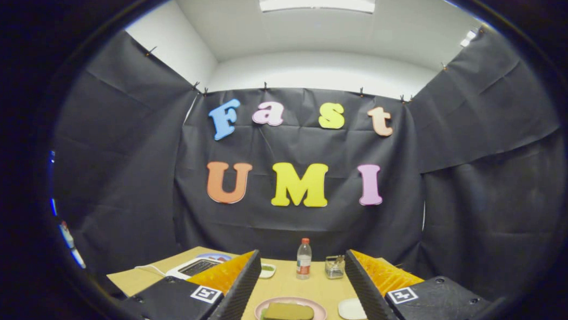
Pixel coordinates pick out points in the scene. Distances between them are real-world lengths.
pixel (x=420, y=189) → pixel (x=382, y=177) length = 31.3 centimeters
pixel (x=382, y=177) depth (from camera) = 102.0 centimeters
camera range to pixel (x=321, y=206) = 102.4 centimeters
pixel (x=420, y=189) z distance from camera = 92.1 centimeters
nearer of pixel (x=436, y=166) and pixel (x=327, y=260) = pixel (x=327, y=260)
